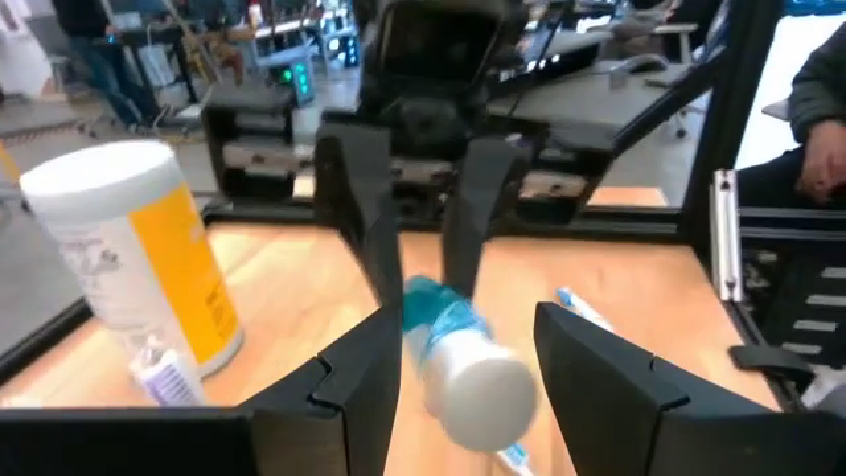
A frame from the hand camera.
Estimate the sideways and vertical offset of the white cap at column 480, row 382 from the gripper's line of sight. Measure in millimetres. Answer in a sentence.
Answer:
Aiming the tool tip at the white cap at column 480, row 382 without moving forward requires 1 mm to the right and 3 mm down.
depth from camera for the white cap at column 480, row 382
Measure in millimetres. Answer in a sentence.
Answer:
The white cap at column 480, row 382 appears at a camera distance of 90 mm.
